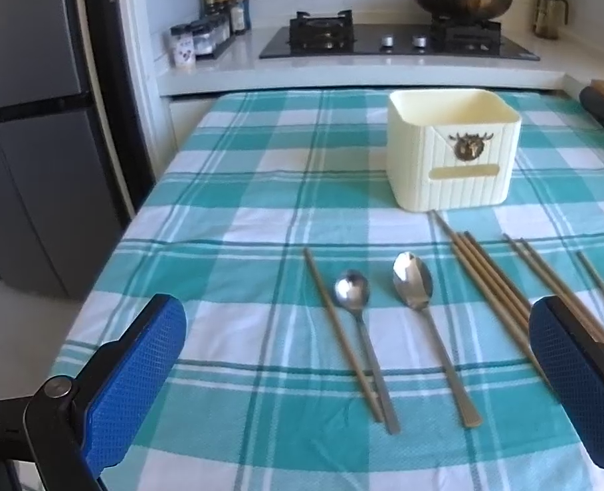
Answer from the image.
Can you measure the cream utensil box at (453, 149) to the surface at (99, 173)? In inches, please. About 37.7 inches
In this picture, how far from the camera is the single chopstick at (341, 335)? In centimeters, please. About 39.1 centimeters
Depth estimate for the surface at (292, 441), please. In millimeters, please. About 310 millimeters
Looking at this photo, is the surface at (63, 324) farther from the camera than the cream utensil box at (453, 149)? Yes
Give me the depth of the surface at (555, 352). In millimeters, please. About 89 millimeters
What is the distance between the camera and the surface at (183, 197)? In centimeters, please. About 60.0 centimeters
